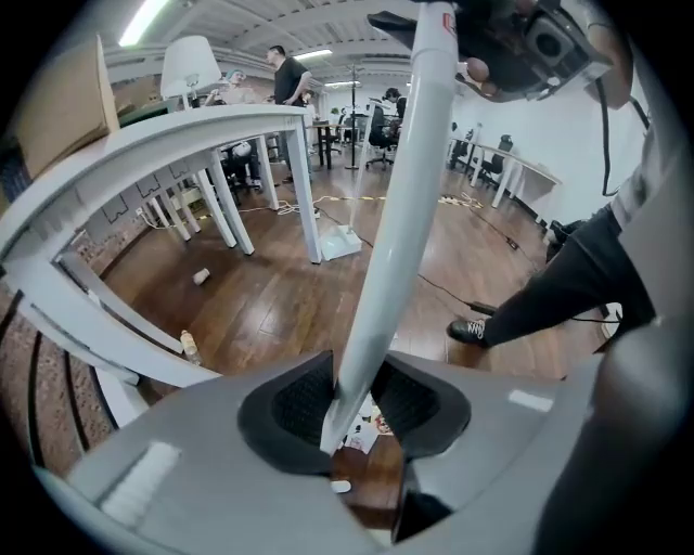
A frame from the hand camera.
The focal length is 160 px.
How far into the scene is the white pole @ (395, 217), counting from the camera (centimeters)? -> 6 cm or so.
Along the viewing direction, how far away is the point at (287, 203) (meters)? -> The depth is 1.57 m.
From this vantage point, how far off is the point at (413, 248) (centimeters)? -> Looks like 6 cm.
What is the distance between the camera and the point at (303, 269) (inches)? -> The depth is 37 in.
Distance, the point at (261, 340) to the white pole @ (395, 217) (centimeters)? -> Just about 78 cm.
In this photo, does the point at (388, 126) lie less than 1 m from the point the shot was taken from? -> No
